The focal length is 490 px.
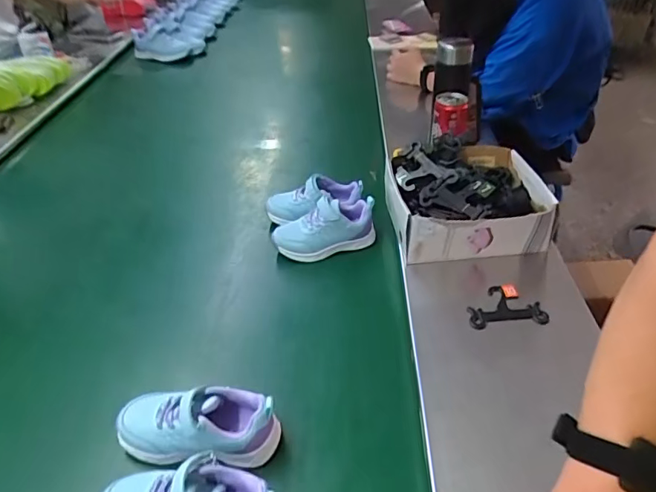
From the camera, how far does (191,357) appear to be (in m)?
0.763

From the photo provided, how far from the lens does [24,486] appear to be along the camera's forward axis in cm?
77.2

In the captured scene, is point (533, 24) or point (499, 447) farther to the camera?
point (533, 24)

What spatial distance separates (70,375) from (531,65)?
103.2 centimetres

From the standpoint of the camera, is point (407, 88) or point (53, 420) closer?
point (53, 420)

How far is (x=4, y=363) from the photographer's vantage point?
0.752m

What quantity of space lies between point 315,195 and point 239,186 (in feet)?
0.692

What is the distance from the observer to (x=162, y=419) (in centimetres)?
50.7

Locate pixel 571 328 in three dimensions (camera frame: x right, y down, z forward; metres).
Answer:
(0.315, 0.106, 0.618)

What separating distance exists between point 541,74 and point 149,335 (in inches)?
36.31

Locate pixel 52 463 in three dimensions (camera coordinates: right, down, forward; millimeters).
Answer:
(-419, 331, 778)

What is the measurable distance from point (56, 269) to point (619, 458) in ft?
2.367

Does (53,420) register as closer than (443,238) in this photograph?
No

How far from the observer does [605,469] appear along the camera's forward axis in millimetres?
316

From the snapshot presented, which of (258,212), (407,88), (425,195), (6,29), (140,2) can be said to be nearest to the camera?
(425,195)

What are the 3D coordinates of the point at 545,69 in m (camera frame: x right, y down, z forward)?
(0.463, -0.375, 1.022)

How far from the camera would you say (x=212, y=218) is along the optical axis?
876 millimetres

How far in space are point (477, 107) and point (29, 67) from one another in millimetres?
1133

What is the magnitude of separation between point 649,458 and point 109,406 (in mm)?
723

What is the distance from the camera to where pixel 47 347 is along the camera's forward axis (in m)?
0.748

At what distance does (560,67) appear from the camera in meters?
1.017

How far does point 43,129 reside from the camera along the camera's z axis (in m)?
1.401

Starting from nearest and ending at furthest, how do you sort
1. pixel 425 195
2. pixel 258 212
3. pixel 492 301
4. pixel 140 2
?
1. pixel 492 301
2. pixel 425 195
3. pixel 258 212
4. pixel 140 2
